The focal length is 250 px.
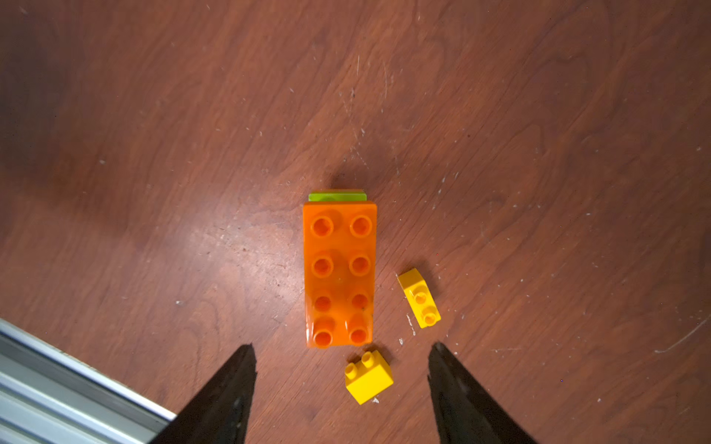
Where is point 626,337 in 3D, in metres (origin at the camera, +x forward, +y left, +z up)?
(0.206, -0.234, -0.093)

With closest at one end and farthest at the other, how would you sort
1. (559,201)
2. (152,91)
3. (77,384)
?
(152,91), (559,201), (77,384)

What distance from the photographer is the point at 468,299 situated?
0.194 metres

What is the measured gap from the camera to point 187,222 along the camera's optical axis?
0.177m

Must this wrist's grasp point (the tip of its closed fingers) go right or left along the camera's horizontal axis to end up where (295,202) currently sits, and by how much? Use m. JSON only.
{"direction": "left", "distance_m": 0.034}

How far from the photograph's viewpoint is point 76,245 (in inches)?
7.04

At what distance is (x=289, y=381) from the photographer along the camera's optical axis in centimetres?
20.4

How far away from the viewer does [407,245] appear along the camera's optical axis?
0.603 ft

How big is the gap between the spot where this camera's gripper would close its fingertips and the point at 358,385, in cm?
11.7

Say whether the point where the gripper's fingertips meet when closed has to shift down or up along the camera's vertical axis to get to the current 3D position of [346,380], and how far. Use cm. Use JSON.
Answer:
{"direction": "down", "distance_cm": 6.8}

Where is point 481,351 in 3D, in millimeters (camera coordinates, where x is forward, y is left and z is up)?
(204, -113, -102)

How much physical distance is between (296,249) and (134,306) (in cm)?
13.0

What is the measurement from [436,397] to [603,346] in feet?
0.726

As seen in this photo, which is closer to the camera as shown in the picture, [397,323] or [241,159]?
[241,159]

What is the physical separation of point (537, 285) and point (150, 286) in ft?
0.966

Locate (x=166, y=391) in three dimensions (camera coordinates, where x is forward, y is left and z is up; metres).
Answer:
(0.203, 0.144, -0.133)

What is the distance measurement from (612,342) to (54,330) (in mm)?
444

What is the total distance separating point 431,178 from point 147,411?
1.014ft

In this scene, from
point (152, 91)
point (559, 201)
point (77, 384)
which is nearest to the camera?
point (152, 91)

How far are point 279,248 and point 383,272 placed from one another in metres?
0.079

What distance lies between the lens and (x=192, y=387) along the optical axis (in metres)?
0.203

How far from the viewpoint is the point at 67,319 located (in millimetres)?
189

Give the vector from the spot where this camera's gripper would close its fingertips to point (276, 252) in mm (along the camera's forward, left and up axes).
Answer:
(87, 50, 27)

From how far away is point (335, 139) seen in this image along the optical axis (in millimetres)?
168

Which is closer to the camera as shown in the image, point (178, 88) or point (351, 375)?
point (178, 88)

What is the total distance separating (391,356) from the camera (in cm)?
20.3
